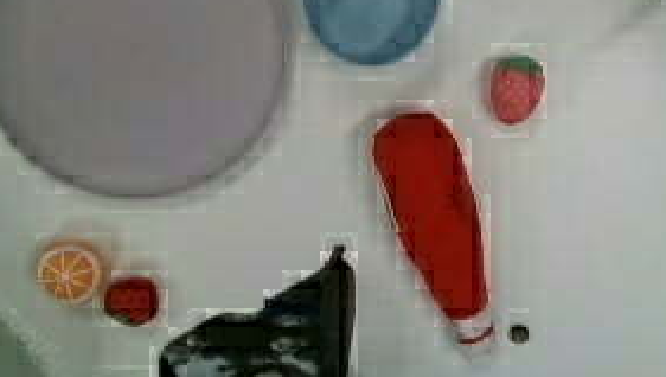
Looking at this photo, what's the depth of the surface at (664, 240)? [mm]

The surface at (664, 240) sits about 585 mm away.

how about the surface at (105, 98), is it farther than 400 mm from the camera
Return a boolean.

true

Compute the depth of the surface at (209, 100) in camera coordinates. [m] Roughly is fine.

It's about 0.59 m away.

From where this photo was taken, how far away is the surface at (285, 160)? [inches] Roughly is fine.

24 in.

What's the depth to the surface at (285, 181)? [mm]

Depth: 605 mm.

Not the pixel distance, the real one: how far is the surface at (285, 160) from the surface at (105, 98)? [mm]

That's roughly 148 mm.

